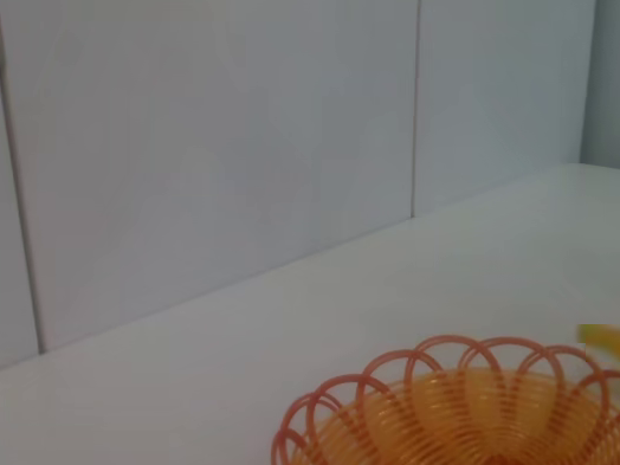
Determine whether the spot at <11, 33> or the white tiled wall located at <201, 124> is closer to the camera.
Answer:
spot at <11, 33>
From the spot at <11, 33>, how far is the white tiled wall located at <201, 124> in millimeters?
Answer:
141
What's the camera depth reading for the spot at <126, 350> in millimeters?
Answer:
463
